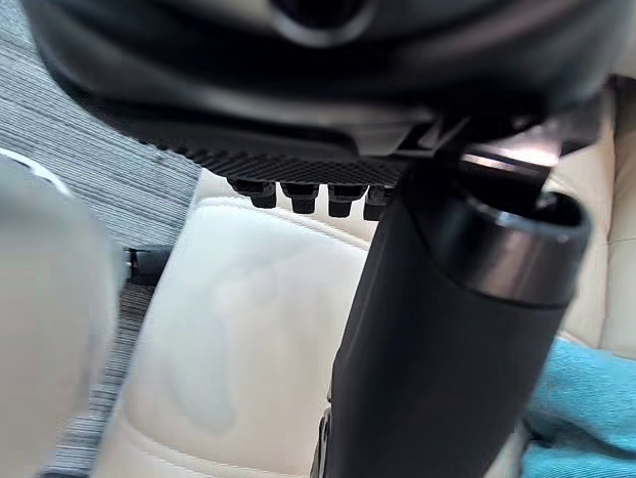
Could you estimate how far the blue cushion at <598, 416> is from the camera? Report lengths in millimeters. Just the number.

239

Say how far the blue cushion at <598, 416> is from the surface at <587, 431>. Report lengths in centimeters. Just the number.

2

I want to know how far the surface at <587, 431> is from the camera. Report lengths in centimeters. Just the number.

25

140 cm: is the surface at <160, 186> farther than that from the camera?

No

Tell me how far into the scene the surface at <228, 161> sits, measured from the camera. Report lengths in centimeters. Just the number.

7

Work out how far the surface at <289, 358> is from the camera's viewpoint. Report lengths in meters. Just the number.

0.23

